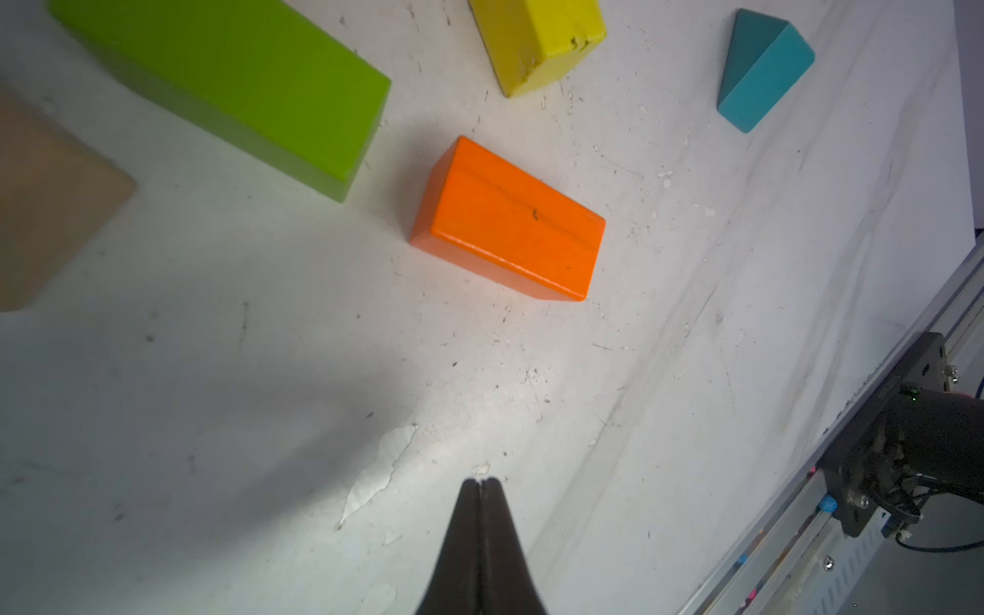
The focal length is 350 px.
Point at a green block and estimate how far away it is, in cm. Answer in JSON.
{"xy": [770, 56], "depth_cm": 17.6}
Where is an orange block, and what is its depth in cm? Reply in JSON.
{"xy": [497, 223], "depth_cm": 10.7}
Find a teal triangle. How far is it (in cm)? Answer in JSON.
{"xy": [756, 28], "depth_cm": 18.2}
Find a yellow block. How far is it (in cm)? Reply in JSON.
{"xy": [538, 35], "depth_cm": 11.2}
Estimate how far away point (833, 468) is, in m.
0.255
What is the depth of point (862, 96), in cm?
25.9
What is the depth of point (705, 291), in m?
0.193
